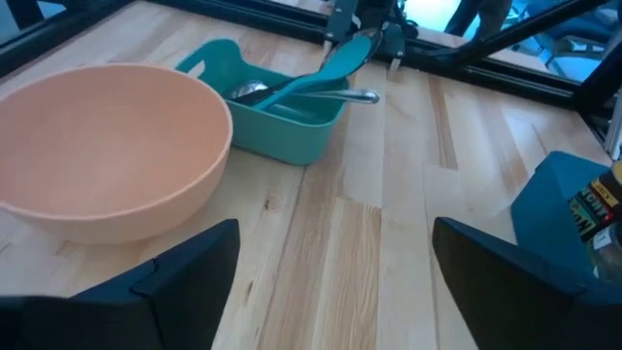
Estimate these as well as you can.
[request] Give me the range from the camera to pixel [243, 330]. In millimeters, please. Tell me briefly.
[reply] Measured from the camera, pixel [243, 330] is 206 mm away.
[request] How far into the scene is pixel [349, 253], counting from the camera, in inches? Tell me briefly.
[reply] Along the camera's viewing axis, pixel [349, 253] is 10.1 in out.
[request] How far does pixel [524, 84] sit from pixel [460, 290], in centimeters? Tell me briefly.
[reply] From pixel [460, 290] to pixel [524, 84] it is 52.2 cm.
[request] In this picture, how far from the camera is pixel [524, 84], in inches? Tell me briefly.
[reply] The camera sees pixel [524, 84] at a depth of 19.2 in.
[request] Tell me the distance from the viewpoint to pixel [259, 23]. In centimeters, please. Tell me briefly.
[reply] The camera is separated from pixel [259, 23] by 48.9 cm.
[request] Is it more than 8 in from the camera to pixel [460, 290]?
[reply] No
